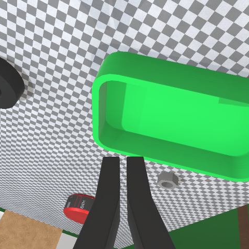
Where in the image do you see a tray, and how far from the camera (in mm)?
[190,119], 247 mm

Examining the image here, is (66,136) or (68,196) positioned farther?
(68,196)

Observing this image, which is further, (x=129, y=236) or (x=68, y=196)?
(x=129, y=236)

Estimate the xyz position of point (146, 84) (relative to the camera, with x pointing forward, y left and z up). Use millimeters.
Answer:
(187, -17, 31)

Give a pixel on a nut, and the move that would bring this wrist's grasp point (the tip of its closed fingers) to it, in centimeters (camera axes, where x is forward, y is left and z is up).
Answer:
(168, 178), offset (20.5, -6.3, -5.1)

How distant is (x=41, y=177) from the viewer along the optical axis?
0.46 meters

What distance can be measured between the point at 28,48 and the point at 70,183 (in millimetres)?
291

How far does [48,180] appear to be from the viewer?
1.522 ft

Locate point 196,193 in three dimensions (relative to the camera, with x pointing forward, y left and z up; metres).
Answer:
(0.369, -0.112, -0.106)

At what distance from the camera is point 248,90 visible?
189 millimetres

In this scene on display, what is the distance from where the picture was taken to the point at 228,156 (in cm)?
27.5

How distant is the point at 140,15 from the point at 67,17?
6.0cm

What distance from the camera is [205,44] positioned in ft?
0.61

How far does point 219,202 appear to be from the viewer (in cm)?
37.6

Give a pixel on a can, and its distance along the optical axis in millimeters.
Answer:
[78, 207], 455 millimeters

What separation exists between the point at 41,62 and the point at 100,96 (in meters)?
0.07

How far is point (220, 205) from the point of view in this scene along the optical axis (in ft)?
1.25

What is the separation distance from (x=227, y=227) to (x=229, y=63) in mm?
2705

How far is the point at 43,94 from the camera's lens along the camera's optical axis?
0.896 feet
